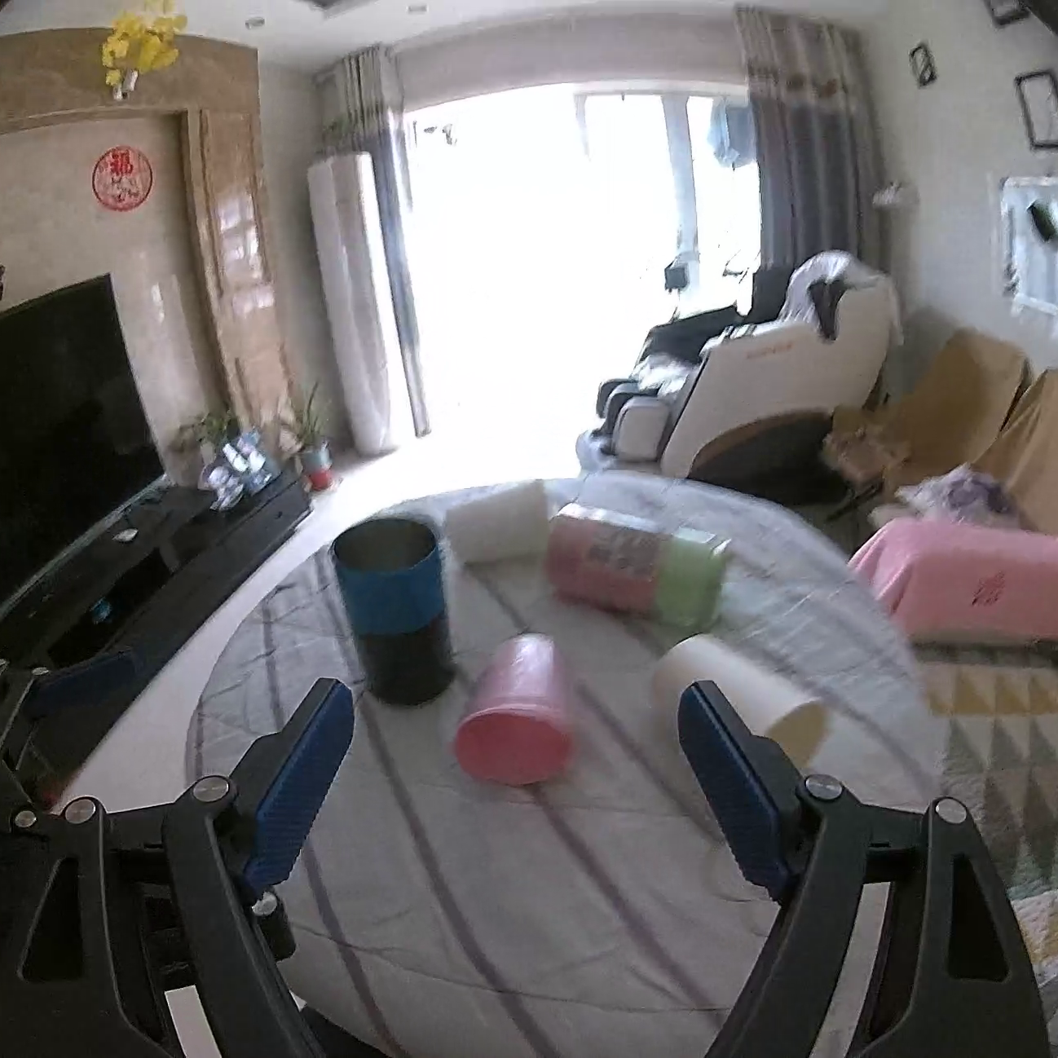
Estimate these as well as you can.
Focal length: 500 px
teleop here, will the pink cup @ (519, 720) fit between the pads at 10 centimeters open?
yes
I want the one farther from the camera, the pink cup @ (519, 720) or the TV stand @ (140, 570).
the TV stand
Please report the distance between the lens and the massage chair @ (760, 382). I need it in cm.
about 147.2 centimeters
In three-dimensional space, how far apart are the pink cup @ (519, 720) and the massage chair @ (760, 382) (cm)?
about 163.0 centimeters
